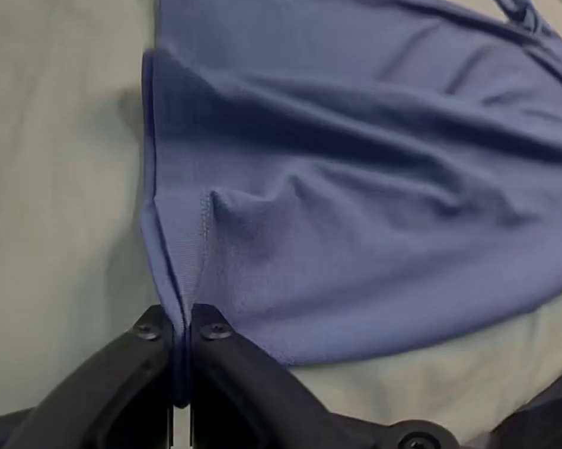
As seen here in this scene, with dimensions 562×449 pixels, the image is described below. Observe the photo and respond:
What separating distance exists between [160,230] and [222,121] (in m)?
0.062

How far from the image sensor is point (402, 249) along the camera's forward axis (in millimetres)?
176

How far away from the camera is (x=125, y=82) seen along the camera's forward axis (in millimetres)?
156

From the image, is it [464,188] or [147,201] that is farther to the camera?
[464,188]

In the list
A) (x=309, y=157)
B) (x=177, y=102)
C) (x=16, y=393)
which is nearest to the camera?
(x=16, y=393)

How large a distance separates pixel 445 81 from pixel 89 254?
0.262 meters

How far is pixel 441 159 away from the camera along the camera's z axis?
186 millimetres

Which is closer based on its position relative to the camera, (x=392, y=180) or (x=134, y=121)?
(x=134, y=121)

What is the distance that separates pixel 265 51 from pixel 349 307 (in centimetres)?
15.4

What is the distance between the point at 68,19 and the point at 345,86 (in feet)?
0.606

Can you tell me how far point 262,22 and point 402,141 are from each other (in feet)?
0.394

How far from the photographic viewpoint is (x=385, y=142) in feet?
0.582

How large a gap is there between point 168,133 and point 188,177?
0.96 inches

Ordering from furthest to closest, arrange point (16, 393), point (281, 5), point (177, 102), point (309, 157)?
point (281, 5), point (309, 157), point (177, 102), point (16, 393)

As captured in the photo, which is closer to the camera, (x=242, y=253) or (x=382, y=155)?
(x=242, y=253)

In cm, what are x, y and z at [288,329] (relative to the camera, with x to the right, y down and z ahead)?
(0.5, 4.9, 15.6)

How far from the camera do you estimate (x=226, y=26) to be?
189 millimetres

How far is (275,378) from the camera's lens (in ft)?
0.255

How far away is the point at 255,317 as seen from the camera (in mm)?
149

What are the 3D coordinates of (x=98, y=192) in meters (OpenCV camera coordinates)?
(-0.080, -0.013, 0.133)

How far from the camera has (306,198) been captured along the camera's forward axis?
163mm

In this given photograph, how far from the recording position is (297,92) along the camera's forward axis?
16.6 cm

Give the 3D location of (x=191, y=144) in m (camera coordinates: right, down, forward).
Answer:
(-0.042, -0.038, 0.153)
